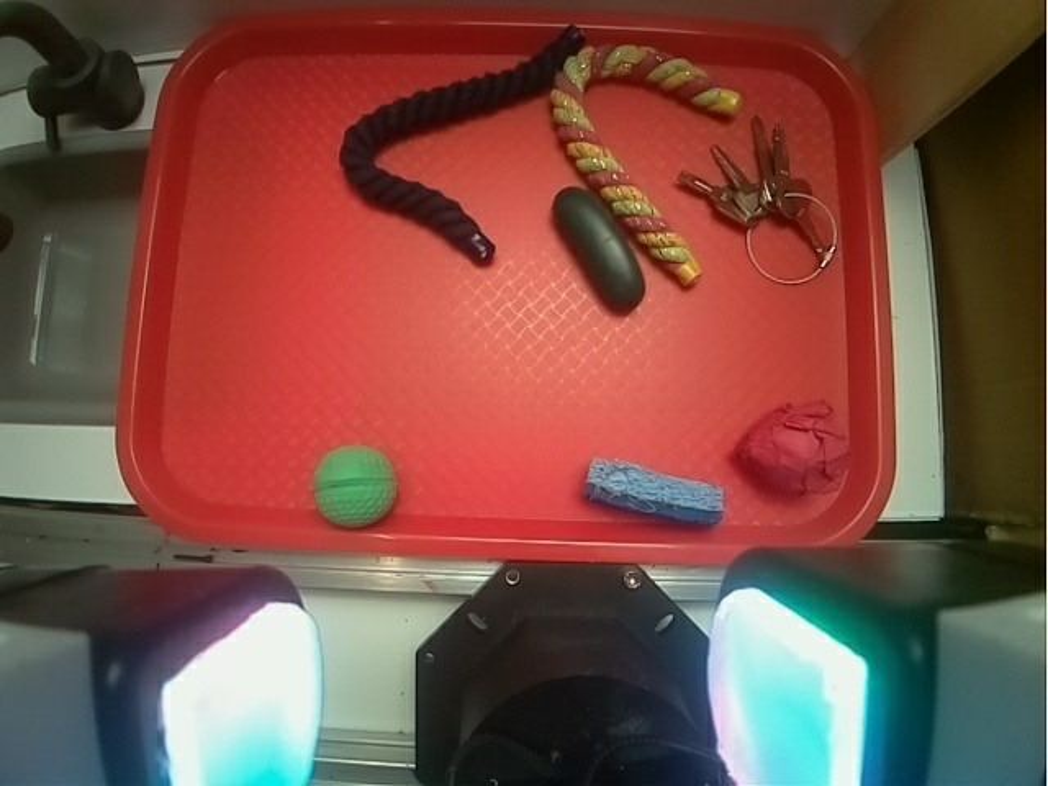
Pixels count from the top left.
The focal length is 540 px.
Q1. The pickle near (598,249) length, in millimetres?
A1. 72 millimetres.

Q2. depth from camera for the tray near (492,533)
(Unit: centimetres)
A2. 26.6 centimetres.

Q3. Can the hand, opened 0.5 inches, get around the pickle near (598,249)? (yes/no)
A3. No.

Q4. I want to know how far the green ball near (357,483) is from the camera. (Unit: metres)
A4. 0.251 metres.

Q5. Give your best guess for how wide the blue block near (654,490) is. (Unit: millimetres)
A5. 20 millimetres.

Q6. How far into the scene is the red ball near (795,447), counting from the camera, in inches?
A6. 10.0 inches.

